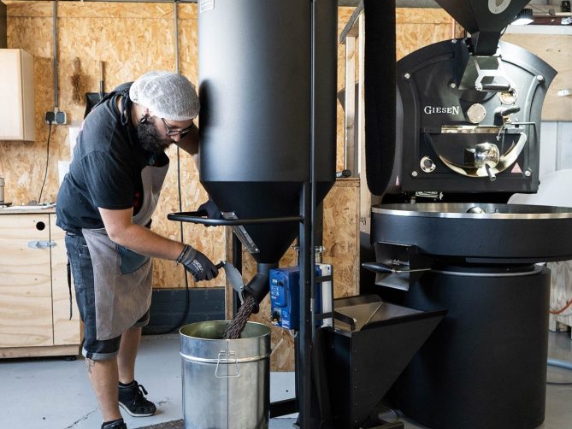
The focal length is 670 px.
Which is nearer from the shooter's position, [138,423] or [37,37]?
[138,423]

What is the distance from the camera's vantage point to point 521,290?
2.47 m

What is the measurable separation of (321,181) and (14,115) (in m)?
2.66

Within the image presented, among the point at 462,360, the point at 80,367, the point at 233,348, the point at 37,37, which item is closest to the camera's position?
the point at 233,348

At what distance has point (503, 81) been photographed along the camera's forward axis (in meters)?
2.89

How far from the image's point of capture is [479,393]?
2487 millimetres

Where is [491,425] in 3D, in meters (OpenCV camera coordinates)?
(0.77, 0.79, 2.51)

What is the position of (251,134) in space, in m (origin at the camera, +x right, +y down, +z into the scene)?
(-0.10, -0.23, 1.94)

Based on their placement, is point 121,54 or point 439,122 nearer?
point 439,122

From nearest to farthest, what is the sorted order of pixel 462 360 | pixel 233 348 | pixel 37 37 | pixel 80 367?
pixel 233 348
pixel 462 360
pixel 80 367
pixel 37 37

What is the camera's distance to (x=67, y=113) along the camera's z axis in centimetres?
433

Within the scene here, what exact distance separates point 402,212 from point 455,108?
66 cm

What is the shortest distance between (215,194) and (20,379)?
6.39 ft

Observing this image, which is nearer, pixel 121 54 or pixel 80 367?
pixel 80 367

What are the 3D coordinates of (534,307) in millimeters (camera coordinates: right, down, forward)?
(924, 346, 2499)

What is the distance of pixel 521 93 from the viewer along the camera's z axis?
296 centimetres

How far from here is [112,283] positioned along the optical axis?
2.32 m

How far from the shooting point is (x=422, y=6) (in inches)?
186

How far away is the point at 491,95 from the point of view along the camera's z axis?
2.89 metres

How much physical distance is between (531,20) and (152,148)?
317 centimetres

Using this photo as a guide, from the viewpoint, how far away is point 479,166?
289cm

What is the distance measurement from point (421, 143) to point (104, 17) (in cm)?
248

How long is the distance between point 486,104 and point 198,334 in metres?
1.58
